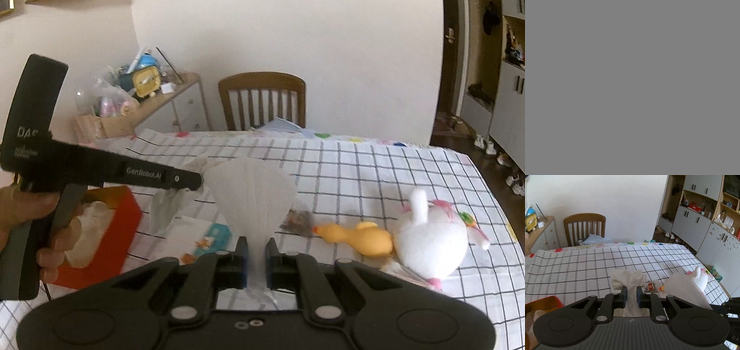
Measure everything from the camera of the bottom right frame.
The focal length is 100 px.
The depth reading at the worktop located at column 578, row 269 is 14 inches.
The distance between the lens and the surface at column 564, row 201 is 27 inches.
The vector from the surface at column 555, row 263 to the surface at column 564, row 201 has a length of 31 inches.
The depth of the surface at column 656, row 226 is 111 inches.
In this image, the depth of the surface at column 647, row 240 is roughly 56 inches.
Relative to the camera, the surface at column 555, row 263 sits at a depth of 13 inches.
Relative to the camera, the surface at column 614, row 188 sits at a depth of 32 inches.
